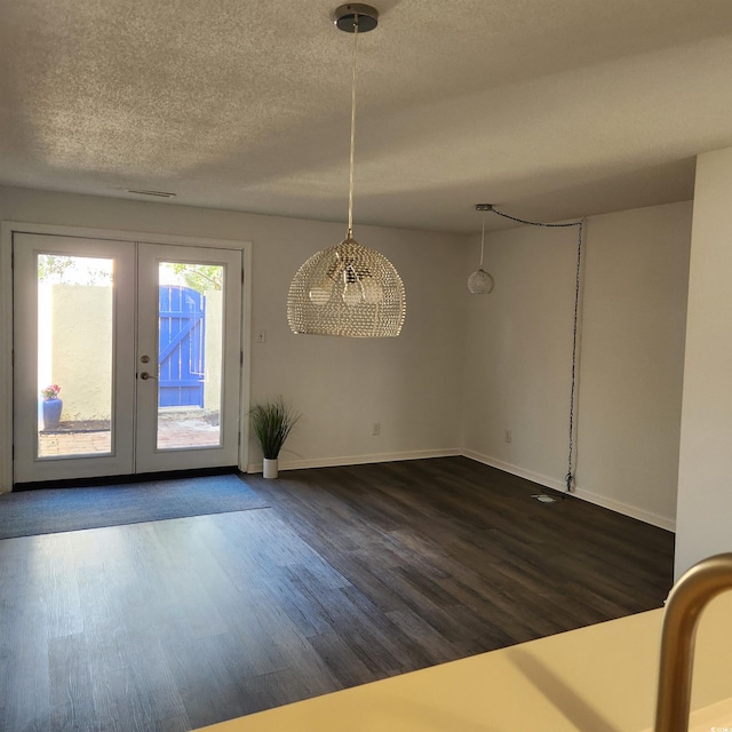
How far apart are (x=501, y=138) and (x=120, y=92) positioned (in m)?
1.75

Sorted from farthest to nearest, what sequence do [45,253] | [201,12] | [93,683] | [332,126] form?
[45,253] > [332,126] > [93,683] > [201,12]

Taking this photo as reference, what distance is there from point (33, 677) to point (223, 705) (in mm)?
799

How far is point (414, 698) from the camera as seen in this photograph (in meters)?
1.00

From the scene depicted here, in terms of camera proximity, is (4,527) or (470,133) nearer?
(470,133)

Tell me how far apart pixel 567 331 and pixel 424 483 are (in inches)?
71.5

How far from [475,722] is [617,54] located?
83.0 inches

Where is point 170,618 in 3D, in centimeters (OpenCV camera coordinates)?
(-94, 121, 315)

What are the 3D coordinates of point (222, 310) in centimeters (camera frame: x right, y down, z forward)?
(-127, -49, 581)

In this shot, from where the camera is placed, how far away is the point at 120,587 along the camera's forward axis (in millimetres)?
3482

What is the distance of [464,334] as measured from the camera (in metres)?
6.97

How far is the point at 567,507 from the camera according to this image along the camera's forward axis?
5.22 m

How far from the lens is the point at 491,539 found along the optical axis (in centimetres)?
443

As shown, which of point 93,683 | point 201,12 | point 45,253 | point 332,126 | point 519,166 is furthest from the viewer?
point 45,253

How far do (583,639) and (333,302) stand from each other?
44.4 inches

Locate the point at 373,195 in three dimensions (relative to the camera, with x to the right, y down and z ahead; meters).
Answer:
(0.05, -1.23, 4.73)

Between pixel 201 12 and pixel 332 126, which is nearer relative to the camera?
pixel 201 12

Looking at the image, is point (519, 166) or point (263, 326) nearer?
point (519, 166)

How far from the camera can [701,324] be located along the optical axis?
3.43m

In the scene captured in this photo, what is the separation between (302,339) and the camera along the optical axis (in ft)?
20.1

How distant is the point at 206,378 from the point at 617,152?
3.84 m

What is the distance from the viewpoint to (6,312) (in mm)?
5059

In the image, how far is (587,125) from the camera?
2.95 metres
